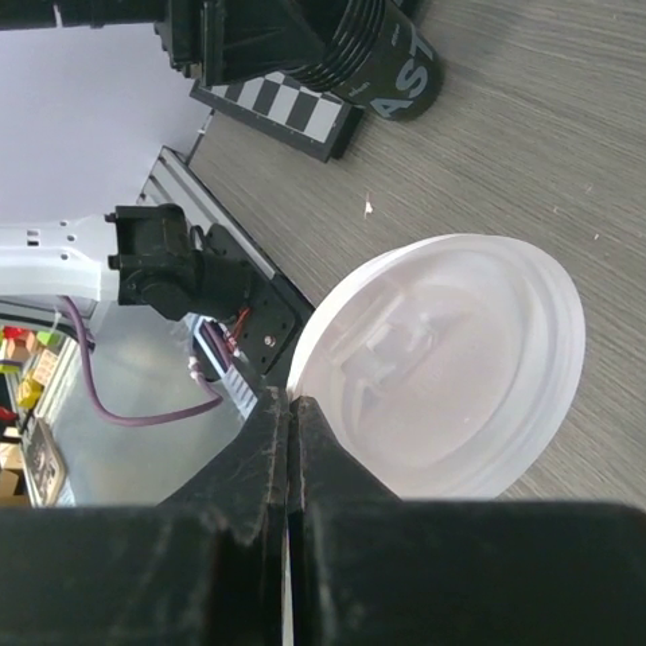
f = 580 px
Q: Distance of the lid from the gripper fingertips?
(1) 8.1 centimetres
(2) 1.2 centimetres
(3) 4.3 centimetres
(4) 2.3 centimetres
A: 3
